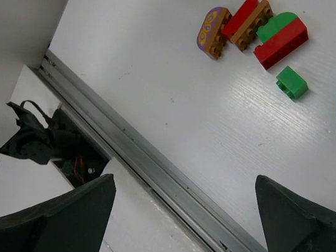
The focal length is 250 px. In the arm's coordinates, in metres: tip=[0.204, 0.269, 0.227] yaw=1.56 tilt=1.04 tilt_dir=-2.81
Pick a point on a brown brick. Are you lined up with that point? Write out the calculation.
Brown brick: at (257, 26)
Spot straight below the gripper: (268, 174)
Gap right in the image ≈ -0.004 m
Gap up in the image ≈ 0.195 m
Image right, in the arm's axes = (cos(yaw), sin(yaw)) = (cos(1.56), sin(1.56)) = (0.011, 1.000)
Image up, in the arm's axes = (-sin(yaw), cos(yaw)) = (-1.000, 0.011)
Move = gap right · image right + gap up · image up = -0.004 · (0.011, 1.000) + 0.195 · (-1.000, 0.011) = (-0.195, -0.002) m
New position = tip + move = (0.204, 0.269) + (-0.195, -0.002) = (0.009, 0.267) m
Length of the move = √((-0.195)² + (-0.002)²) = 0.195 m
Lined up (within 0.02 m)? 0.195 ≥ 0.02, so no
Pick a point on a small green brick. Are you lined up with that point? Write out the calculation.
Small green brick: at (292, 84)
Spot straight below the gripper: (268, 174)
Gap right in the image ≈ 0.038 m
Gap up in the image ≈ 0.107 m
Image right, in the arm's axes = (cos(yaw), sin(yaw)) = (cos(1.56), sin(1.56)) = (0.011, 1.000)
Image up, in the arm's axes = (-sin(yaw), cos(yaw)) = (-1.000, 0.011)
Move = gap right · image right + gap up · image up = 0.038 · (0.011, 1.000) + 0.107 · (-1.000, 0.011) = (-0.107, 0.039) m
New position = tip + move = (0.204, 0.269) + (-0.107, 0.039) = (0.097, 0.308) m
Length of the move = √((-0.107)² + 0.039²) = 0.114 m
Lined up (within 0.02 m)? 0.114 ≥ 0.02, so no
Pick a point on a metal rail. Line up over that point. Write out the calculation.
Metal rail: at (176, 182)
Spot straight below the gripper: (268, 174)
Gap right in the image ≈ -0.154 m
Gap up in the image ≈ -0.016 m
Image right, in the arm's axes = (cos(yaw), sin(yaw)) = (cos(1.56), sin(1.56)) = (0.011, 1.000)
Image up, in the arm's axes = (-sin(yaw), cos(yaw)) = (-1.000, 0.011)
Move = gap right · image right + gap up · image up = -0.154 · (0.011, 1.000) + (-0.016) · (-1.000, 0.011) = (0.014, -0.154) m
New position = tip + move = (0.204, 0.269) + (0.014, -0.154) = (0.218, 0.115) m
Length of the move = √(0.014² + (-0.154)²) = 0.155 m
Already lined up (within 0.02 m)? 0.155 ≥ 0.02, so no
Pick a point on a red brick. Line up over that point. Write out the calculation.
Red brick: at (245, 18)
Spot straight below the gripper: (268, 174)
Gap right in the image ≈ -0.016 m
Gap up in the image ≈ 0.204 m
Image right, in the arm's axes = (cos(yaw), sin(yaw)) = (cos(1.56), sin(1.56)) = (0.011, 1.000)
Image up, in the arm's axes = (-sin(yaw), cos(yaw)) = (-1.000, 0.011)
Move = gap right · image right + gap up · image up = -0.016 · (0.011, 1.000) + 0.204 · (-1.000, 0.011) = (-0.204, -0.014) m
New position = tip + move = (0.204, 0.269) + (-0.204, -0.014) = (0.000, 0.255) m
Length of the move = √((-0.204)² + (-0.014)²) = 0.204 m
Already lined up (within 0.02 m)? 0.204 ≥ 0.02, so no
